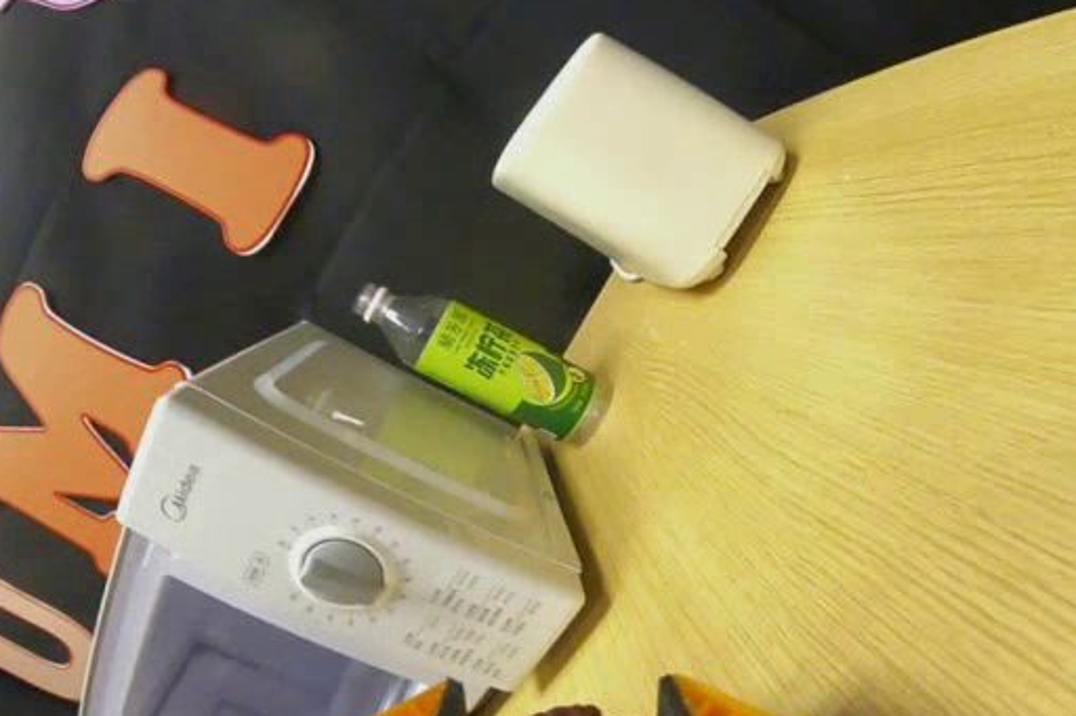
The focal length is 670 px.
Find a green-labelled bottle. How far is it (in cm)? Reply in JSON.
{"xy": [488, 366], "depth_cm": 47.2}
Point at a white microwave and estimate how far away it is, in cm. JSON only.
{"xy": [341, 574], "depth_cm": 29.0}
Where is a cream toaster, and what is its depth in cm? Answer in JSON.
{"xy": [642, 160], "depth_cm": 36.6}
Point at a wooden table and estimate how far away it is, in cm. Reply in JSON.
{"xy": [1045, 374], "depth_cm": 14.6}
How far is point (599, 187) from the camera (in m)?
0.371
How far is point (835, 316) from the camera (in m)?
0.268
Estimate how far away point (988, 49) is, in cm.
22.3
